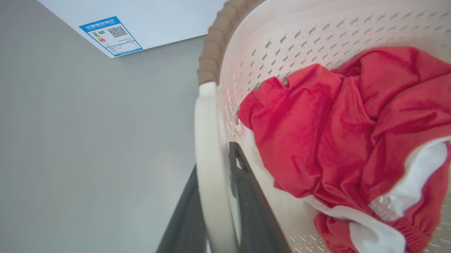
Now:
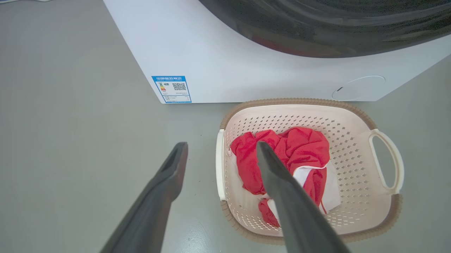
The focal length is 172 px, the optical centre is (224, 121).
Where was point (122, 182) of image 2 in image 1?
[97, 146]
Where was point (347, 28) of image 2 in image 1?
out of view
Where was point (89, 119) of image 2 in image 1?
[41, 93]
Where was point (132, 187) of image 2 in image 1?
[108, 148]
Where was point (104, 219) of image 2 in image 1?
[92, 181]
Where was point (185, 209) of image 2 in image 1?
[165, 155]
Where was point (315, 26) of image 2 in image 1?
out of view
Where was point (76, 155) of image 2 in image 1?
[43, 131]
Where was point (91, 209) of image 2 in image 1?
[76, 176]
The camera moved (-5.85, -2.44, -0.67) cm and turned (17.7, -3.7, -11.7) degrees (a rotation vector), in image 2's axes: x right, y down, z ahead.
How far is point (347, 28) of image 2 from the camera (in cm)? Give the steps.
Match in image 1: out of view, so can't triangulate
Estimated depth ≈ 22.5 cm
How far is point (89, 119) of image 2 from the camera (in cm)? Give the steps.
Match in image 1: (41, 93)
Lens distortion: too large to triangulate
Estimated depth ≈ 48.9 cm
